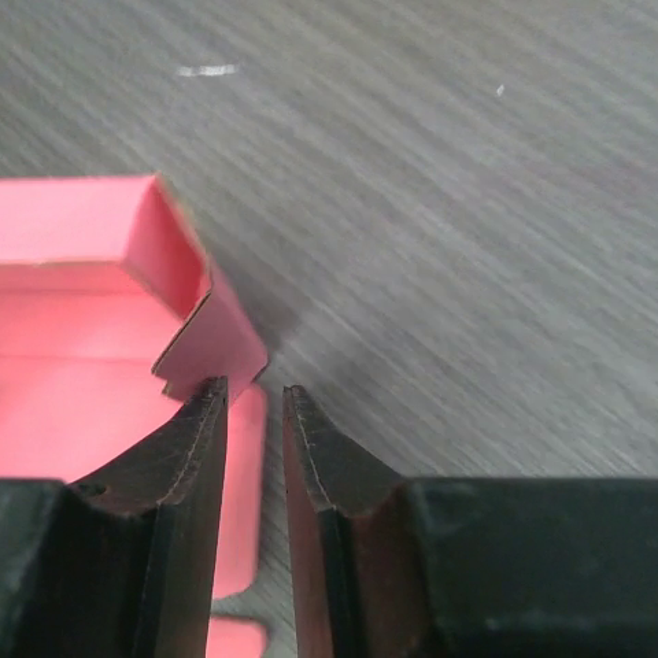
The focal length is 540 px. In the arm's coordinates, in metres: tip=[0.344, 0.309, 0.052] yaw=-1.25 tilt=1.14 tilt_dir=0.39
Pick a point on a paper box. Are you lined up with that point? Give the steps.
Paper box: pixel (61, 309)
Spot straight below the gripper: (267, 407)
Error right in the image ~ -0.076 m
Error up in the image ~ 0.036 m
Image right, in the arm's axes = (cos(yaw), sin(yaw)) = (cos(-1.25), sin(-1.25)) = (0.315, -0.949)
Image up, in the arm's axes = (-sin(yaw), cos(yaw)) = (0.949, 0.315)
Move = error right * image right + error up * image up = -0.076 * (0.315, -0.949) + 0.036 * (0.949, 0.315) = (0.010, 0.083) m
New position = tip + move = (0.344, 0.309) + (0.010, 0.083) = (0.354, 0.392) m
Length of the move = sqrt(0.010**2 + 0.083**2) = 0.084 m
Lined up (within 0.02 m)? 0.084 >= 0.02, so no
